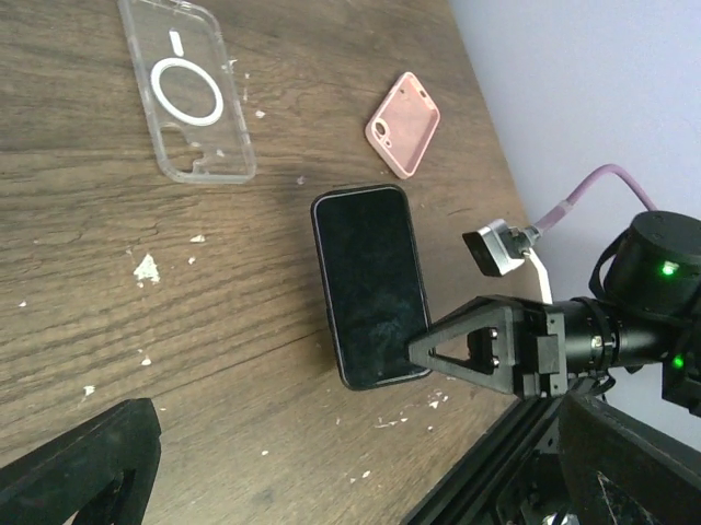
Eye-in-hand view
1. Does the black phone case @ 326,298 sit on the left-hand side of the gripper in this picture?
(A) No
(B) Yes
(B)
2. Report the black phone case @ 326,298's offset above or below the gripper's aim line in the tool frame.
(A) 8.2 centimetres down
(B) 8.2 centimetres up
(A)
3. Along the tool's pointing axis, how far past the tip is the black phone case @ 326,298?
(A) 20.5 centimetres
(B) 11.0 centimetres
(A)
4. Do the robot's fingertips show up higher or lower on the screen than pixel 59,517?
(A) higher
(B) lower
(A)
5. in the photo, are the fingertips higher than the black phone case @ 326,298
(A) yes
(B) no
(B)
